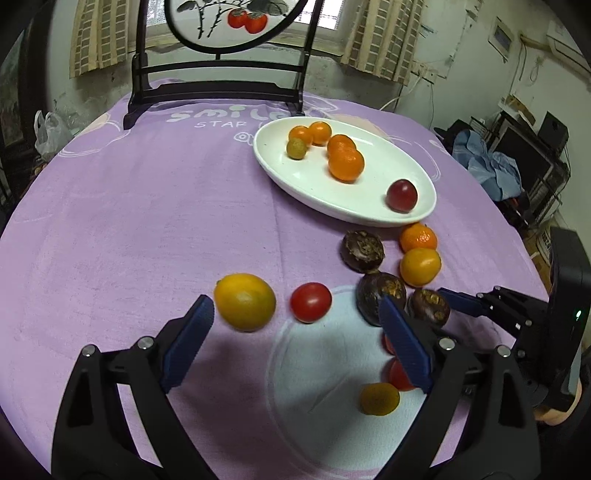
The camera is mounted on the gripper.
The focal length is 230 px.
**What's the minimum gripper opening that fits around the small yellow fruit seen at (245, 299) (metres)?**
~0.040 m.

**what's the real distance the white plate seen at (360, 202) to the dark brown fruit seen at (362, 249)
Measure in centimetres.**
~8.7 cm.

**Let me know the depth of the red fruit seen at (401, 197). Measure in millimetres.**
~242 mm.

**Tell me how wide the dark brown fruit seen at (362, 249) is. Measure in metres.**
~0.041 m.

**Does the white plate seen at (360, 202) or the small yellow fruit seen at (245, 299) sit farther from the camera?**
The white plate.

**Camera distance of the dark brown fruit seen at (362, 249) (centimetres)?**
~19.1 cm.

